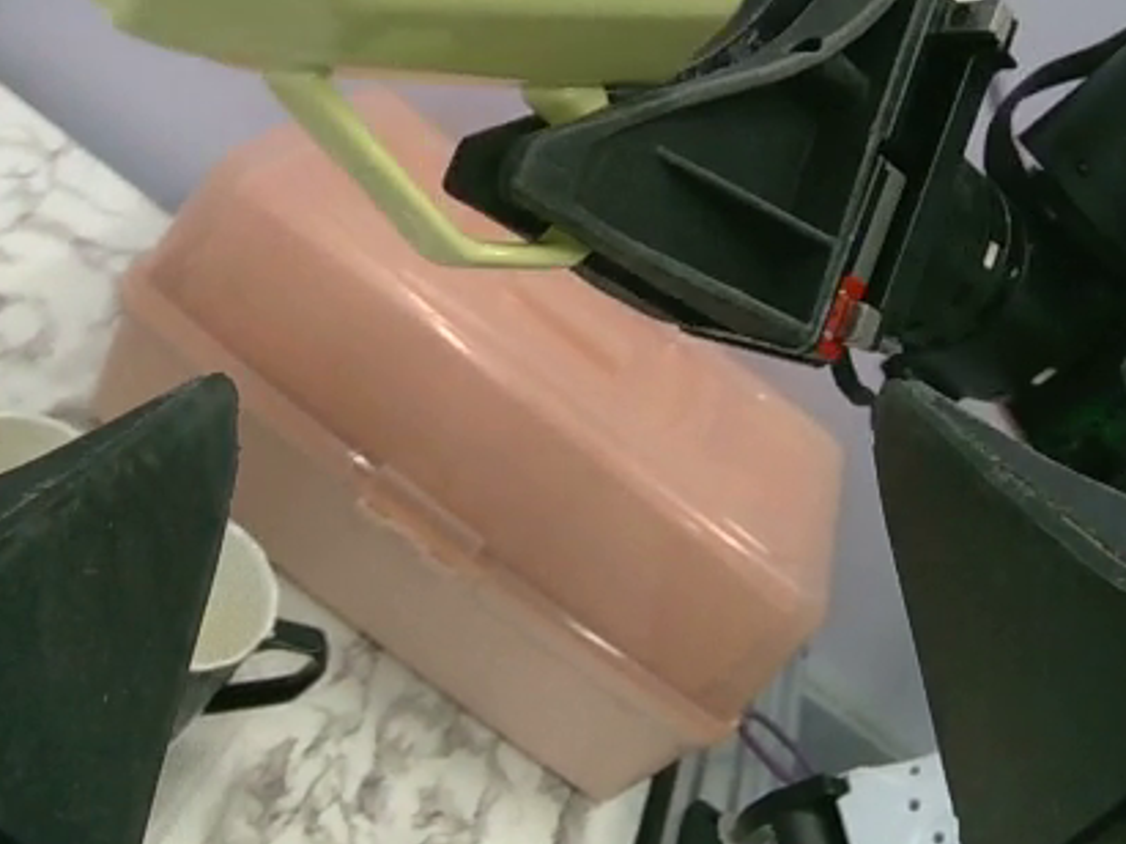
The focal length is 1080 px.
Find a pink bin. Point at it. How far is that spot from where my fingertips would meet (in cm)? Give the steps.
Where the fingertips would meet: at (554, 404), depth ≈ 14.9 cm
Pink bin: at (549, 494), depth ≈ 57.2 cm
Ahead = object depth - fingertip depth = 57.2 - 14.9 = 42.3 cm
Right of the fingertips ≈ -2.2 cm
Down from the fingertips ≈ 10.2 cm
Straight-line distance = √(ahead² + right² + down²) = √(42.3² + (-2.2)² + 10.2²) = 43.6 cm
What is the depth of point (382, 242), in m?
0.57
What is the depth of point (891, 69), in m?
0.25
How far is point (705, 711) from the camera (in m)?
0.59
